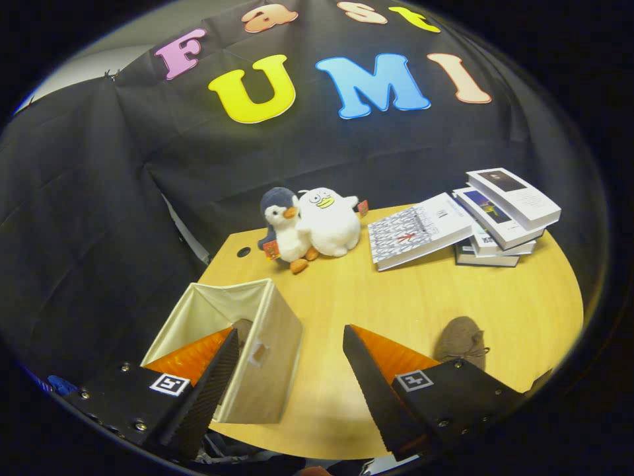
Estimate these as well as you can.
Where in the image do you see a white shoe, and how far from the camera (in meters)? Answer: I can't see the white shoe here.
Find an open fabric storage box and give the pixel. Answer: (257,344)
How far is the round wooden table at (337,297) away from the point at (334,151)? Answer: Around 0.591 m.
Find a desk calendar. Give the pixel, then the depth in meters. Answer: No desk calendar in view, so I can't say.
